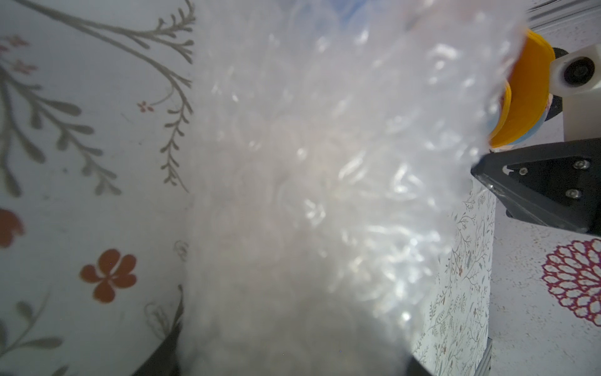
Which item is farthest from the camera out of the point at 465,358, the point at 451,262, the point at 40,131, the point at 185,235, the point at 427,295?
the point at 465,358

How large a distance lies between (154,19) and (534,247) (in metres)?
0.789

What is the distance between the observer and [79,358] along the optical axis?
7.0 cm

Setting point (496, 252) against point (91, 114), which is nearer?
point (91, 114)

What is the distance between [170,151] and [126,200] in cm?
2.3

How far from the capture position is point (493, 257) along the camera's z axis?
55.5cm

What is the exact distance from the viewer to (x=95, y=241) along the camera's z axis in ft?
0.233

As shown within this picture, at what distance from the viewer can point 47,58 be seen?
63mm

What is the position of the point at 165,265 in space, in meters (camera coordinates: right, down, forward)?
(-0.049, 0.030, 0.085)

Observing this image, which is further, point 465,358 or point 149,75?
point 465,358

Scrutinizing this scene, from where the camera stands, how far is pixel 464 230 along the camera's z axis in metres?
0.355

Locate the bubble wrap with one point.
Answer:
(309, 179)

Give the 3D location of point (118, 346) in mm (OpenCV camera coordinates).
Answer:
(-62, 55, 77)

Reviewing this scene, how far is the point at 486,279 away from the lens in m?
0.478

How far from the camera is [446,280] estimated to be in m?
0.313

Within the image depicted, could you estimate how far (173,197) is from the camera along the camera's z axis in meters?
0.087

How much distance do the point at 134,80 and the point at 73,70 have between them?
1.6cm
